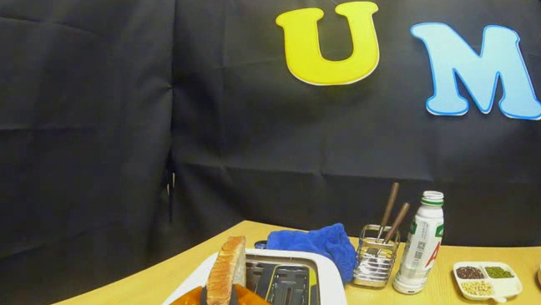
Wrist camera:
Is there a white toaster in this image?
yes
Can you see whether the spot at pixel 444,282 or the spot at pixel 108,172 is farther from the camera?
The spot at pixel 108,172 is farther.
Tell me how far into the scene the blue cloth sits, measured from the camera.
Approximately 50.0 cm.
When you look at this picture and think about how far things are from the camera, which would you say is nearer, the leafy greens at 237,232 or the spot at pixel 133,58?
I can't find the leafy greens in this picture.
